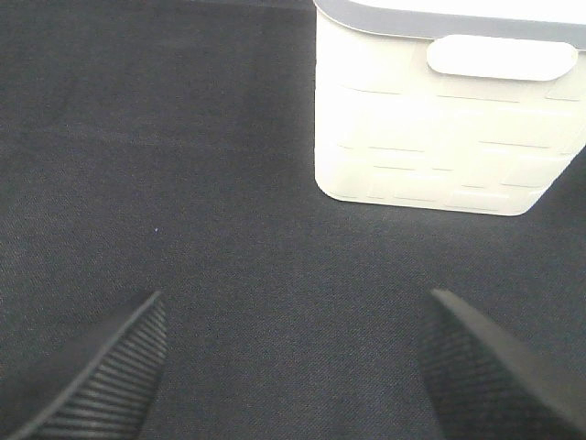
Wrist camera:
Could you check which is nearer to the camera, pixel (x=133, y=259) or pixel (x=273, y=102)? Tell me briefly.
Pretty sure it's pixel (x=133, y=259).
Can you tell if pixel (x=559, y=265) is closer to the camera than pixel (x=292, y=89)?
Yes
Checking: how far is pixel (x=559, y=265) from pixel (x=273, y=102) (cm)? Tell me briefly.
Approximately 34.2 centimeters.
